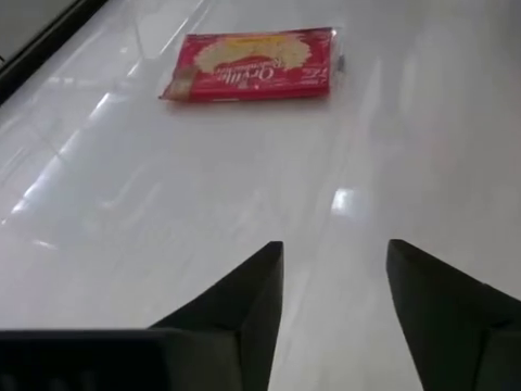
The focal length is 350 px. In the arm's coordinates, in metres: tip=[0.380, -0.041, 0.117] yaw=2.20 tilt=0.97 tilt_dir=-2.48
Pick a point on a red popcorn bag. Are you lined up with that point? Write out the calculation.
Red popcorn bag: at (255, 65)
Spot straight below the gripper: (333, 348)
Gap right in the image ≈ -0.062 m
Gap up in the image ≈ 0.252 m
Image right, in the arm's axes = (cos(yaw), sin(yaw)) = (cos(2.20), sin(2.20)) = (-0.589, 0.808)
Image up, in the arm's axes = (-sin(yaw), cos(yaw)) = (-0.808, -0.589)
Move = gap right * image right + gap up * image up = -0.062 * (-0.589, 0.808) + 0.252 * (-0.808, -0.589) = (-0.167, -0.199) m
Target = tip + move = (0.380, -0.041) + (-0.167, -0.199) = (0.213, -0.240) m
Distance to move = sqrt((-0.167)^2 + (-0.199)^2) = 0.260 m
Lined up (within 0.02 m)? 0.260 >= 0.02, so no
